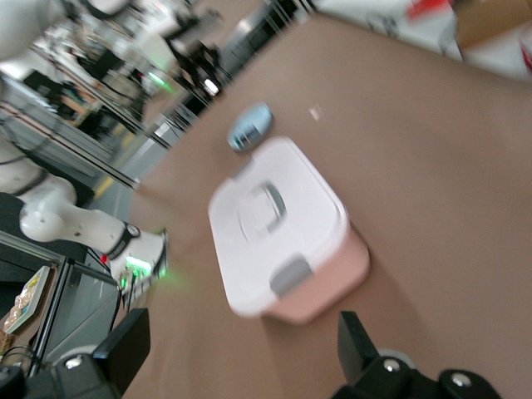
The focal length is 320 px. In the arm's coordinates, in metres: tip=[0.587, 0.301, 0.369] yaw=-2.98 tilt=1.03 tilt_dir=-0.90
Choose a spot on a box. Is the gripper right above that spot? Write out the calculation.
Box: pixel (291, 253)
Where the gripper would land: below the picture
Gap right in the picture: about -0.117 m
Gap up in the picture: about 0.191 m
Picture right, in the arm's axes = (cos(yaw), sin(yaw)) = (cos(-2.98), sin(-2.98)) = (-0.987, -0.161)
Picture up, in the arm's axes = (-sin(yaw), cos(yaw)) = (0.161, -0.987)
Move = gap right * picture right + gap up * picture up = -0.117 * (-0.987, -0.161) + 0.191 * (0.161, -0.987) = (0.146, -0.170) m
New position = tip + move = (0.587, 0.301) + (0.146, -0.170) = (0.733, 0.131) m
Length of the move = sqrt(0.146^2 + (-0.170)^2) = 0.224 m
Lined up (within 0.02 m)? 0.224 >= 0.02, so no
